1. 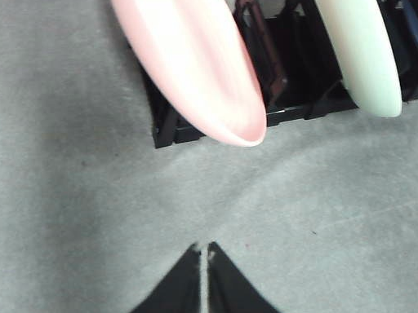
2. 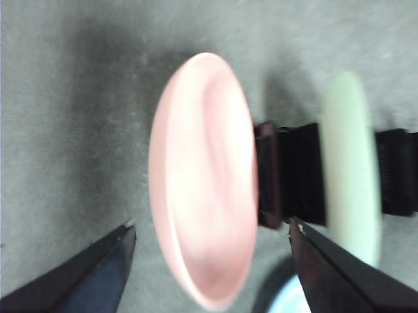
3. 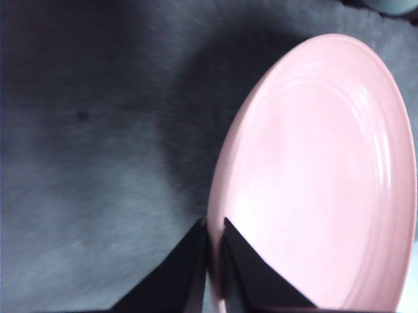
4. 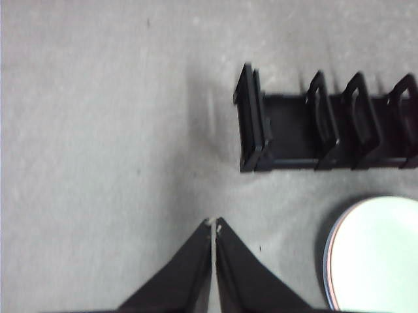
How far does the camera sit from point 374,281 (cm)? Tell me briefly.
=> Looking through the camera, point 374,281 is about 36.9 centimeters away.
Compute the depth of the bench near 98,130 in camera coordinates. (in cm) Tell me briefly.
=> The estimated depth of the bench near 98,130 from the camera is 40.5 centimeters.
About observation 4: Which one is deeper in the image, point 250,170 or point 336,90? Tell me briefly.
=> Between point 336,90 and point 250,170, the object deeper in the scene is point 336,90.
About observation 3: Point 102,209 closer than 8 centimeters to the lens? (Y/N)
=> N
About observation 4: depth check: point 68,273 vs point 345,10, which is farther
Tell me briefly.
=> Of point 68,273 and point 345,10, the one farther from the camera is point 345,10.
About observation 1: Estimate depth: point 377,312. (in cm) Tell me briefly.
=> Looking through the camera, point 377,312 is about 33.4 centimeters away.
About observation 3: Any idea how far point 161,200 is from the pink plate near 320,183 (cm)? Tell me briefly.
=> The 3D distance between point 161,200 and the pink plate near 320,183 comes to 10.2 centimeters.
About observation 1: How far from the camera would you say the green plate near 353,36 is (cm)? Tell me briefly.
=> The green plate near 353,36 sits 25.4 centimeters from the camera.
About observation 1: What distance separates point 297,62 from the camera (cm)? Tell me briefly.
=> Seen from the camera, point 297,62 lies at a depth of 37.9 centimeters.
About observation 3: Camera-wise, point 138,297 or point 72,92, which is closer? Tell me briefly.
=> Weighing point 138,297 against point 72,92 for camera distance, the nearer is point 138,297.
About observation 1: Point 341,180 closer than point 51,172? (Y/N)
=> N
